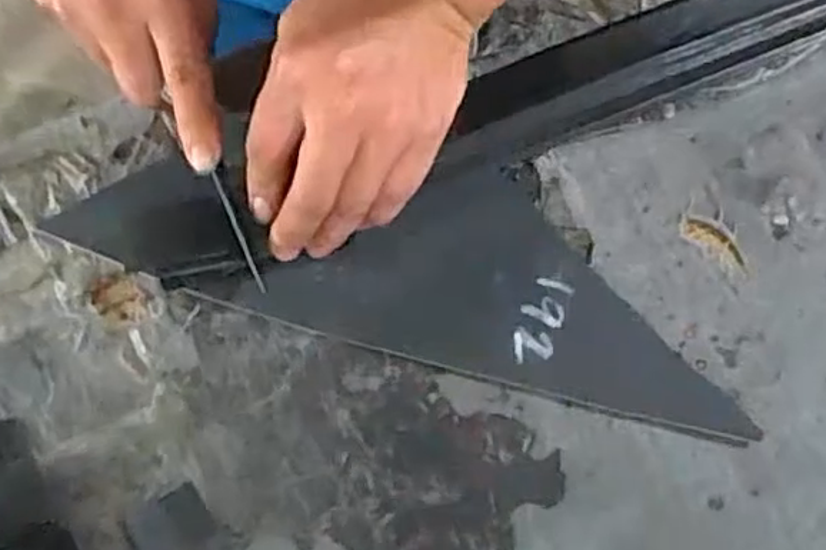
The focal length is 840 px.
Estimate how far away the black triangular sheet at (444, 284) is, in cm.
42.0
